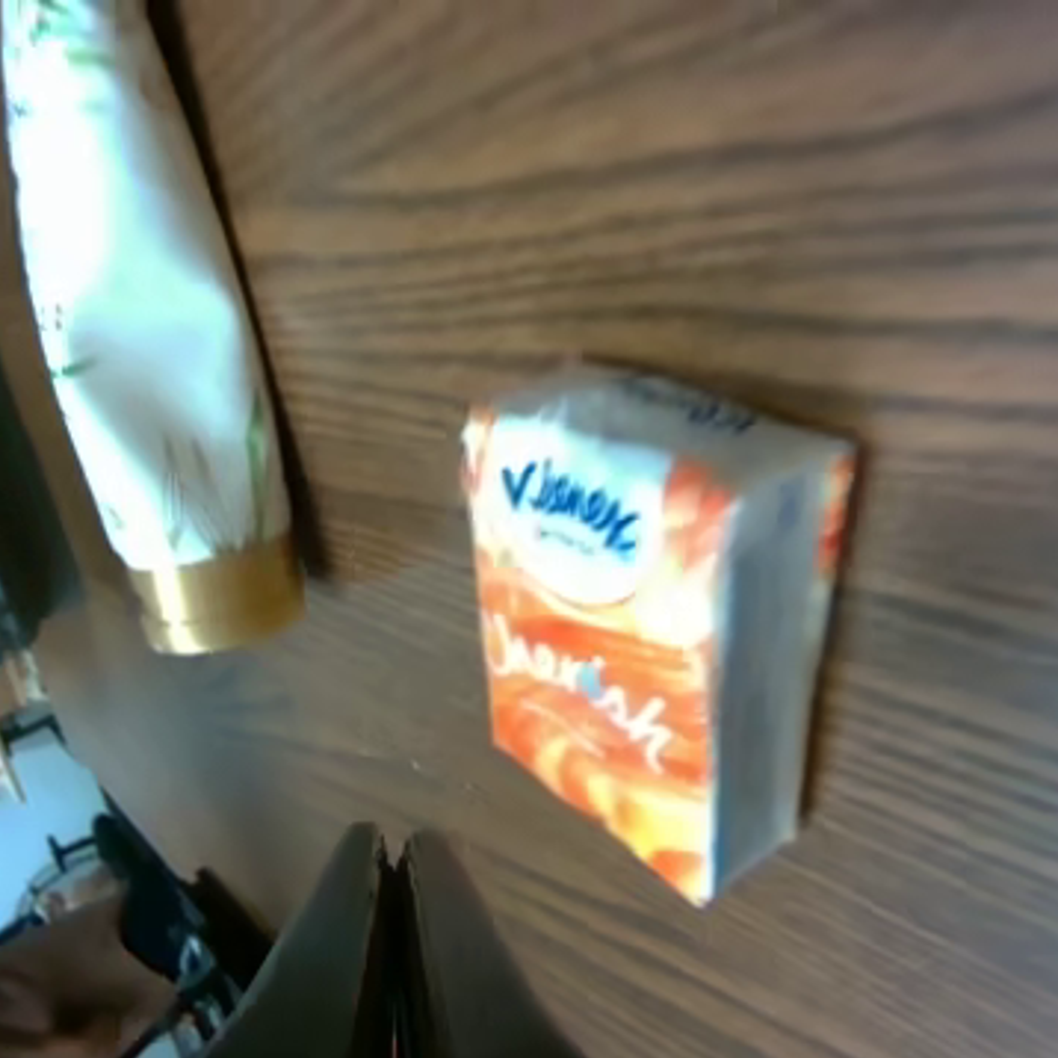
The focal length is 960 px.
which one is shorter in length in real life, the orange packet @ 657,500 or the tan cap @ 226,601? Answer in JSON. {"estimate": "tan cap"}
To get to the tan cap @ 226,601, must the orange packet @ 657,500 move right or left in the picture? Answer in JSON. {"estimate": "left"}
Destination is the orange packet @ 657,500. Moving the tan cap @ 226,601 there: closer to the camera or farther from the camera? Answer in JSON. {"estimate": "closer"}
